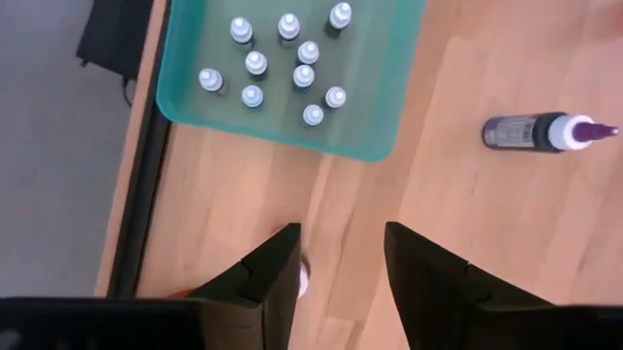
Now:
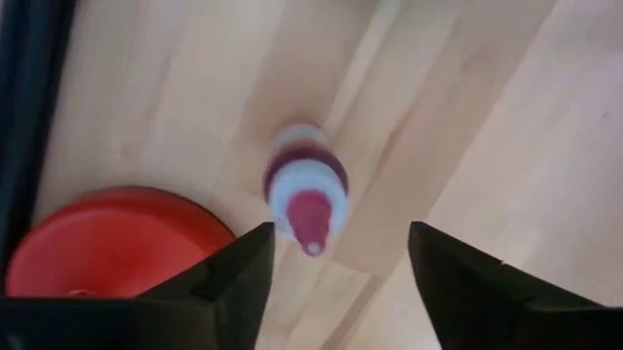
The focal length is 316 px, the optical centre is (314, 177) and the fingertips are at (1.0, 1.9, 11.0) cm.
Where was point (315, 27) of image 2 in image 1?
[288, 179]
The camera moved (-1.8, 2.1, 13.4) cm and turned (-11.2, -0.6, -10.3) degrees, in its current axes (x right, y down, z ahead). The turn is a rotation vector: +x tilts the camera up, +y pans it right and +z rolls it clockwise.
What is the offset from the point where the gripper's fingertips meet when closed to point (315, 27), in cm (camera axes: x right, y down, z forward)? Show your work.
Match in image 1: (288, 179)
Lens distortion: small
With the camera's turn undone = (288, 179) rotated by (11.2, 0.6, 10.3) degrees = (297, 112)
Parallax in y = 112 - 27 = 85 px
Pixels from centre = 112 - 177 = -65 px
Depth = (focal length × move down - pixels from centre × move ahead) / parallax = (316 × 2.1 - (-65) × 13.4) / 85 = (663.6 - (-871)) / 85 = 1534.6 / 85 = 18.1 cm
Right of the camera = (x - centre x) × depth / focal length = (315 - 314) × 18.1 / 316 = 0.1 cm
Down from the camera = (y - centre y) × depth / focal length = (27 - 177) × 18.1 / 316 = -8.6 cm
From the fingertips = (right, down, depth) - fingertips = (0.1, -8.6, 18.1) - (1.0, 1.9, 11.0) = (-0.9, -10.5, 7.1) cm
Would the fingertips close on that exact spot? no
